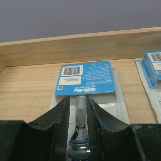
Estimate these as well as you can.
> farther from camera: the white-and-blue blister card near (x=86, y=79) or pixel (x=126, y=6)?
Pixel (x=126, y=6) is further.
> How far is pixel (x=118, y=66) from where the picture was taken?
It's roughly 24 cm from the lens.
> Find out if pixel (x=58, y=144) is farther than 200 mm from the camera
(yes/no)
No
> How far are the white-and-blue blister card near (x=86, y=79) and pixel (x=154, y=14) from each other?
About 21 cm.
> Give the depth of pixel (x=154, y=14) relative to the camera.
27 cm.
